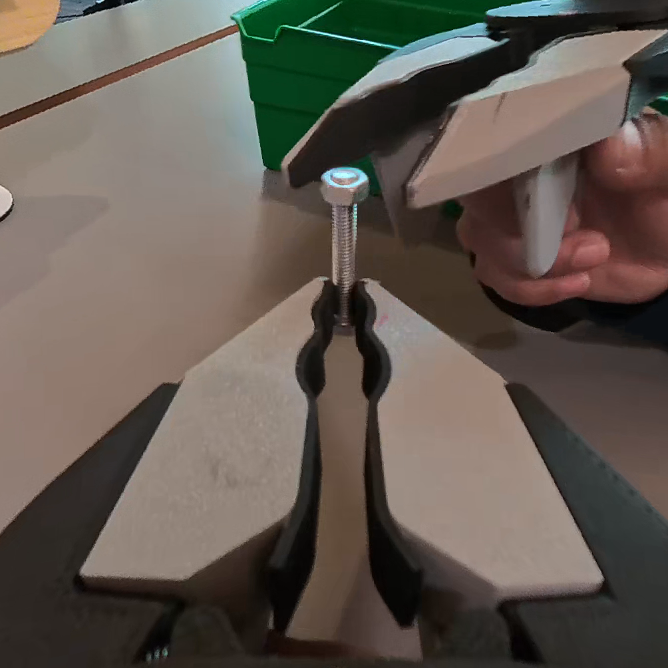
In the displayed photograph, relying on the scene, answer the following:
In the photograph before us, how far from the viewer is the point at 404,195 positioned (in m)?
0.172

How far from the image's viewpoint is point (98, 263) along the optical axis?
314 mm

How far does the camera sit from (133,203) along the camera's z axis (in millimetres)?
361

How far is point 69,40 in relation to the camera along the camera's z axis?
0.581 m

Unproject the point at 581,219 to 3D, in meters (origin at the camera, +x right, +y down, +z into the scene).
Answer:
(0.100, -0.046, 0.215)

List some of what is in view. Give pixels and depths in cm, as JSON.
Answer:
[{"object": "grey table", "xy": [121, 136], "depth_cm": 42.8}, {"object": "bolt", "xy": [343, 239], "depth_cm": 12.9}]

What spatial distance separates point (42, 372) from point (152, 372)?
0.166 ft

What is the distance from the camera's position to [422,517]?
7.2 centimetres

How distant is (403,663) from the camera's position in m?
0.053

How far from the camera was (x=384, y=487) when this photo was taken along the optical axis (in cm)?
7.6

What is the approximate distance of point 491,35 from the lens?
0.186 meters

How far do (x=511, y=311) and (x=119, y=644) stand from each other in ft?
0.842

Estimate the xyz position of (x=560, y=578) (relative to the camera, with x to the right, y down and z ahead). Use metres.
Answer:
(0.027, 0.029, 0.064)
